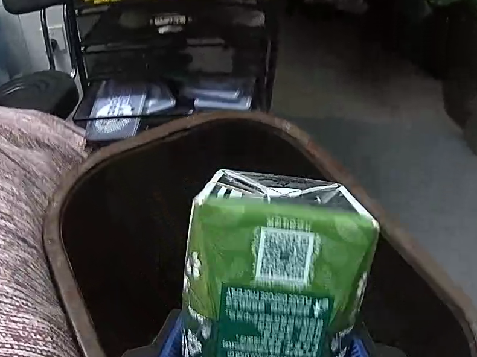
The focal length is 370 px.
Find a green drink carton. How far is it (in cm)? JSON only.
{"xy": [271, 331], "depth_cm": 8.9}
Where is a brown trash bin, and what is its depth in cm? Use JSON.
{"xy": [66, 204], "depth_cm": 22.7}
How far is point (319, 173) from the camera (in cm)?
27.8
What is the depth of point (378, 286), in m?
0.27
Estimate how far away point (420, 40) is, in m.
2.08
